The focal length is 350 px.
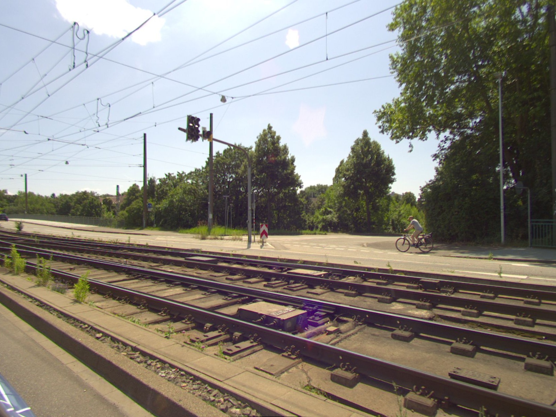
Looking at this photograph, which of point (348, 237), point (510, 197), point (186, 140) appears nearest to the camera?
point (186, 140)

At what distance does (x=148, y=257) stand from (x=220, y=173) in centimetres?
3230

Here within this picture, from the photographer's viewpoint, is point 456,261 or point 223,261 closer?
point 223,261

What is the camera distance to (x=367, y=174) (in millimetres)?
39318

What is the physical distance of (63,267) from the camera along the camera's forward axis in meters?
10.3

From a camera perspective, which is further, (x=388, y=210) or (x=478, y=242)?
(x=388, y=210)

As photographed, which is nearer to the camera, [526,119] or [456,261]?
[456,261]

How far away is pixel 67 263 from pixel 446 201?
72.1 feet

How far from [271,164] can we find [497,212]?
23.5 meters

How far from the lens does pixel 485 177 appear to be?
26.0 meters

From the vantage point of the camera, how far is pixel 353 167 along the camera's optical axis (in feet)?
132

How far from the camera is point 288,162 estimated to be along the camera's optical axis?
3854cm

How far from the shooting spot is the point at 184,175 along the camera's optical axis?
46373 mm

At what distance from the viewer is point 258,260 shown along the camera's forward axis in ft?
37.9

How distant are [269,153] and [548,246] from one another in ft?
90.3

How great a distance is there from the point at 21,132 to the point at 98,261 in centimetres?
1000

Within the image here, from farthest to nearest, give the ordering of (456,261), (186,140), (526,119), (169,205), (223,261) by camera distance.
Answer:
(169,205), (526,119), (186,140), (456,261), (223,261)

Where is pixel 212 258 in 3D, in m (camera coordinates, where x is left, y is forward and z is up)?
(2.22, 11.67, -1.62)

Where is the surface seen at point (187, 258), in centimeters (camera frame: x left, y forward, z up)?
(324, 1232, -172)

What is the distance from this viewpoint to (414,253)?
16.5 meters

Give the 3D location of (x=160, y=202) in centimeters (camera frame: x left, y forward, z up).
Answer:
(1664, 4851, 82)

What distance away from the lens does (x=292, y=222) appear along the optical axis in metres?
50.3

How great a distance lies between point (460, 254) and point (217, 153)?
3325 cm
